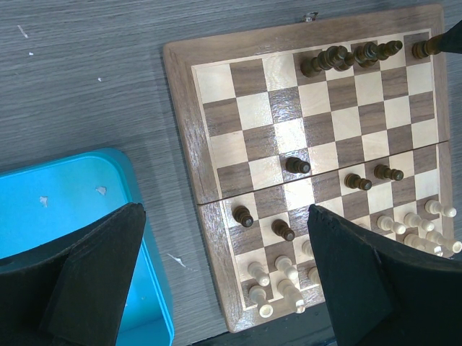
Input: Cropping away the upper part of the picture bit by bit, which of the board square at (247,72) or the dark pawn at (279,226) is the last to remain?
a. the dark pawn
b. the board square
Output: a.
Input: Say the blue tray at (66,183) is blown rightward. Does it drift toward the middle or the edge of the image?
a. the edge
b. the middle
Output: b.
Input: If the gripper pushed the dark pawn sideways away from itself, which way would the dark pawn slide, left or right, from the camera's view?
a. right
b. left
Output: a.
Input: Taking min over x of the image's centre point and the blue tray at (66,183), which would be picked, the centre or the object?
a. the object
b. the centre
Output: a.
